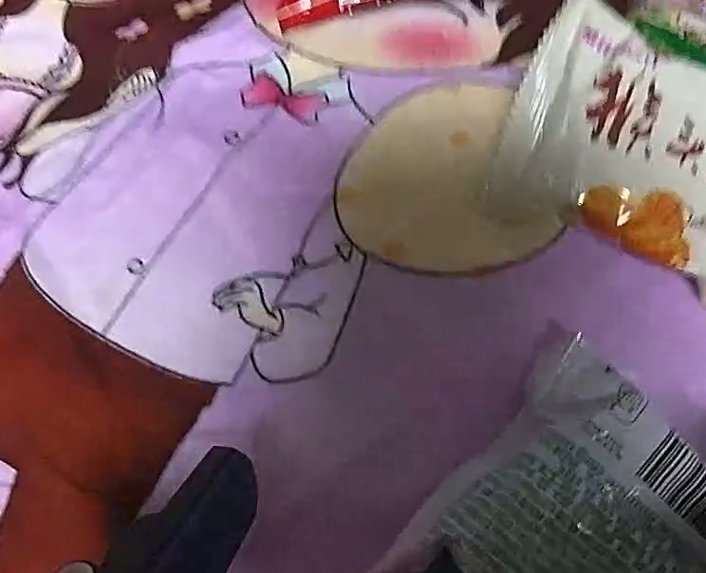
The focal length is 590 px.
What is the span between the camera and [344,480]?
0.131 metres

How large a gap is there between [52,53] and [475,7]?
0.511 ft

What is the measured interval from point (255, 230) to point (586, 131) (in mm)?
88

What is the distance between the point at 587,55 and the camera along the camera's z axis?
12.8 centimetres

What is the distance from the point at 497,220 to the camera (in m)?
0.148

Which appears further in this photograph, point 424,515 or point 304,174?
point 304,174

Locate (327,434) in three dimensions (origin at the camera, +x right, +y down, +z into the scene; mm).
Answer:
(-7, 34, 135)

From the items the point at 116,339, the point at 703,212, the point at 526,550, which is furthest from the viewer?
the point at 116,339

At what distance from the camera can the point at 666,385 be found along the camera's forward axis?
131 mm

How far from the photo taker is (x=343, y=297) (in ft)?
0.476

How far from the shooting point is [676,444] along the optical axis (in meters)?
0.099

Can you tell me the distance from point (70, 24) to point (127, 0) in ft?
0.083

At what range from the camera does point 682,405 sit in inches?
5.05

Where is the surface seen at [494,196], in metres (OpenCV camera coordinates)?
(0.037, -0.024, 0.149)

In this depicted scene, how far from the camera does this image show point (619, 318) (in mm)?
137

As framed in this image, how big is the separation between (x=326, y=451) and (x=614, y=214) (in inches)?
3.47

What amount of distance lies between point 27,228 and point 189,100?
0.065 meters

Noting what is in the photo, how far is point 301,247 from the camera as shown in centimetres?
15.0

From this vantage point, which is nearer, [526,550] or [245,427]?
[526,550]

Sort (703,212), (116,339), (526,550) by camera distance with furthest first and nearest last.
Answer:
(116,339) > (703,212) > (526,550)

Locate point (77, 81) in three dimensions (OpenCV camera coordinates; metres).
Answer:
(-0.101, -0.070, 0.181)

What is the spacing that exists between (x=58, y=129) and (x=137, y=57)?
0.036 meters
